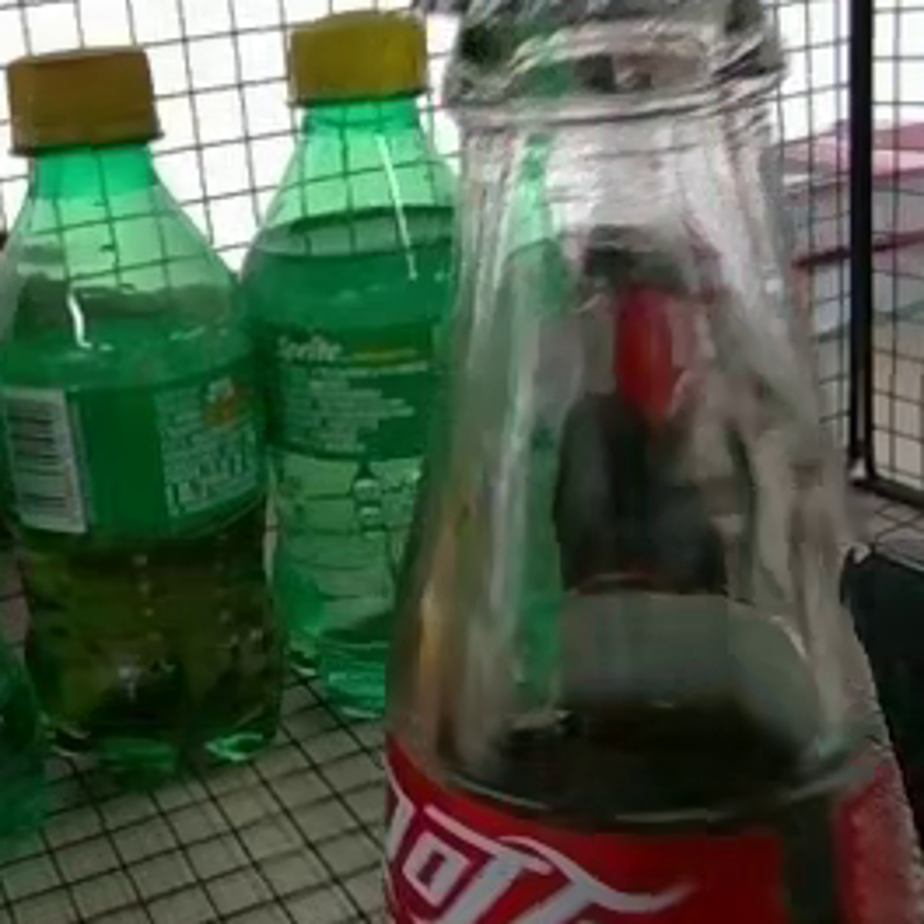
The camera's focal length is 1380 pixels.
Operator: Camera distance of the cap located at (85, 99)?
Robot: It's about 28.0 cm away.
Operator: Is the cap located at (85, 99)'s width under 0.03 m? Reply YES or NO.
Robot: YES.
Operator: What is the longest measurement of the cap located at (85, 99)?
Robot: About 2.9 cm, I think.
